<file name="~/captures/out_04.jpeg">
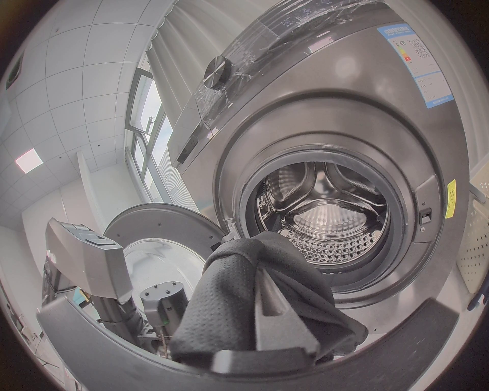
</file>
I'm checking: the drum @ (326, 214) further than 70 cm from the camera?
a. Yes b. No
b

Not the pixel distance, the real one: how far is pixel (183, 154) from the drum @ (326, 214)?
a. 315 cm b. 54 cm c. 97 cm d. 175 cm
b

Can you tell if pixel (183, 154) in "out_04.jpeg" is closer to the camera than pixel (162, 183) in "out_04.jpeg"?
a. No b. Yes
b

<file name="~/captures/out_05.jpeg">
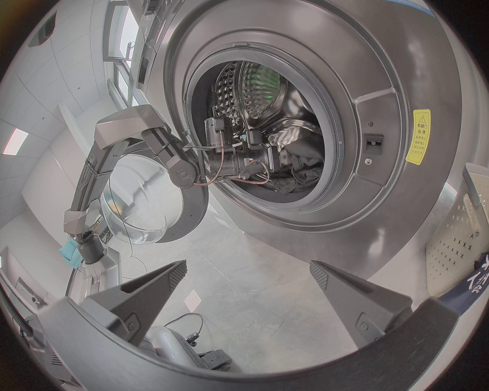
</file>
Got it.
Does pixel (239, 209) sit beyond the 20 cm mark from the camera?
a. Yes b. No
a

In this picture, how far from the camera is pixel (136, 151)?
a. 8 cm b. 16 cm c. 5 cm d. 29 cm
d

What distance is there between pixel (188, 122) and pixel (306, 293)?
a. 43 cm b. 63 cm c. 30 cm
b

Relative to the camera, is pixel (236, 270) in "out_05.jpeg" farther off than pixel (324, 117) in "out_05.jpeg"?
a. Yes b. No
a

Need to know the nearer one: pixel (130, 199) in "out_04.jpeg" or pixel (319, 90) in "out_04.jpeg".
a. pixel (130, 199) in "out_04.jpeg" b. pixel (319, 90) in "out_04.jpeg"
b

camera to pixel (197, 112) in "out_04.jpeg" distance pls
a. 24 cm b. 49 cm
a

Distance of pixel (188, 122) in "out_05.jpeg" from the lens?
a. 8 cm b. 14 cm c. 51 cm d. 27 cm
d

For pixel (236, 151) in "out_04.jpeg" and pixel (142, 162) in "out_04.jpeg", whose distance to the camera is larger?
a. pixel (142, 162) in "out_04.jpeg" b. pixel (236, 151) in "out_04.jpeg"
a

